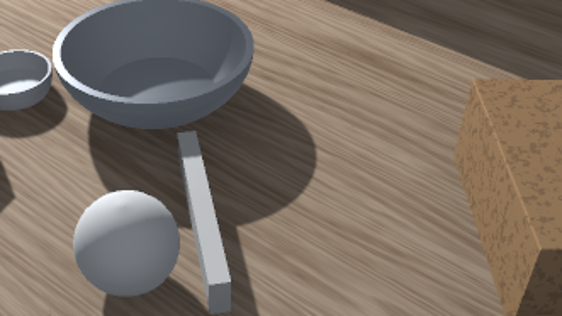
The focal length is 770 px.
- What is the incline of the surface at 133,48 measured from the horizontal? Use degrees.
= 44
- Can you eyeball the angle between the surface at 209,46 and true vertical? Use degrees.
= 40
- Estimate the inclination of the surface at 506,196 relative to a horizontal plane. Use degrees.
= 90
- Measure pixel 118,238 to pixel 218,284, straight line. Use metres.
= 0.050
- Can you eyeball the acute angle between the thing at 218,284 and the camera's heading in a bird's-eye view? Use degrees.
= 15
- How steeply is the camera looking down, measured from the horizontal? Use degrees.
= 40
